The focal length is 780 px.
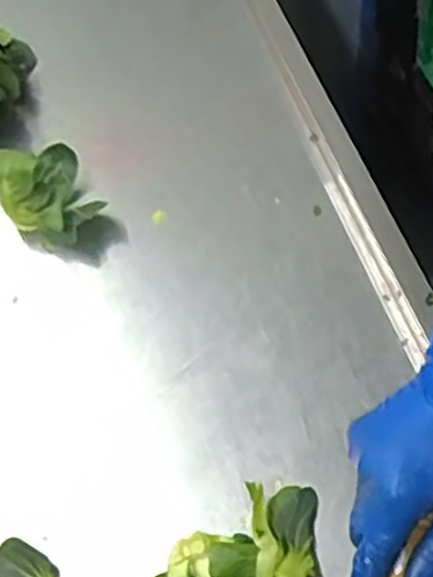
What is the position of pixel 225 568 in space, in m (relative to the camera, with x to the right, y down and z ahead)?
(0.004, 0.153, 0.410)

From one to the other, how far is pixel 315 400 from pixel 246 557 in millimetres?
112

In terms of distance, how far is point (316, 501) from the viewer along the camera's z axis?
438mm

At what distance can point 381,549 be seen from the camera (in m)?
0.344

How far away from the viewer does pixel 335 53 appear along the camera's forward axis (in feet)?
4.639

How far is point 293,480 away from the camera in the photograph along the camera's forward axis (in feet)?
1.465

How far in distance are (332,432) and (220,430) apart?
6.9 centimetres

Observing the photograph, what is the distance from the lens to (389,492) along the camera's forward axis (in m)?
0.339

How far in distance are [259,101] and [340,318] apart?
222 millimetres

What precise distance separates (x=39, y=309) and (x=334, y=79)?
0.951 m

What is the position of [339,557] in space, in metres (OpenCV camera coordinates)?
(0.069, 0.151, 0.412)

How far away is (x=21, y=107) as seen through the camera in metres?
0.683

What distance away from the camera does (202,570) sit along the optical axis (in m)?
0.417

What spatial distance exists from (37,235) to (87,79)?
0.626 feet

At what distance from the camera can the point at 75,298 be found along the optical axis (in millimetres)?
562

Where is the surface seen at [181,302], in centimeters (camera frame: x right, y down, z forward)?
(-2.2, 1.2, 54.3)

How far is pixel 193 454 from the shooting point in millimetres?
468
